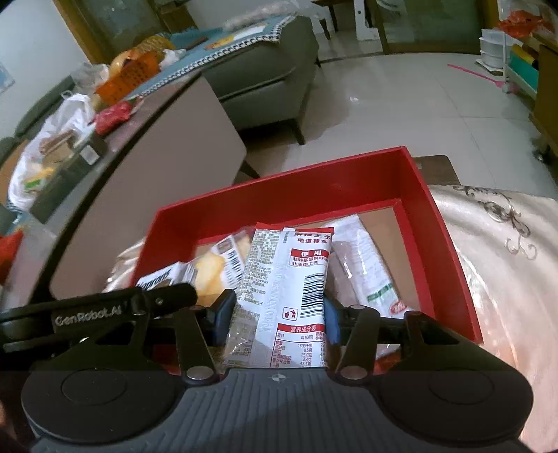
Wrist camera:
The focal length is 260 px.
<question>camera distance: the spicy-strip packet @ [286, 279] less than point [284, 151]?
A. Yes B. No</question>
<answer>A. Yes</answer>
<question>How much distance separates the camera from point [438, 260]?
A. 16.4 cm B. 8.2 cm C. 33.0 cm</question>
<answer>A. 16.4 cm</answer>
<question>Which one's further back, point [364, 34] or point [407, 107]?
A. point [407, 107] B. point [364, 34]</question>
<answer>B. point [364, 34]</answer>
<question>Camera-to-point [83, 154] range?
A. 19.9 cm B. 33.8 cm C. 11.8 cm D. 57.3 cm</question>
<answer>B. 33.8 cm</answer>
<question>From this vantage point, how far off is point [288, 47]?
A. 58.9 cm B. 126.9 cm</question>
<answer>A. 58.9 cm</answer>
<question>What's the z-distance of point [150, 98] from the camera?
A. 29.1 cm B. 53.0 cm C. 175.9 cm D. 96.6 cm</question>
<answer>B. 53.0 cm</answer>
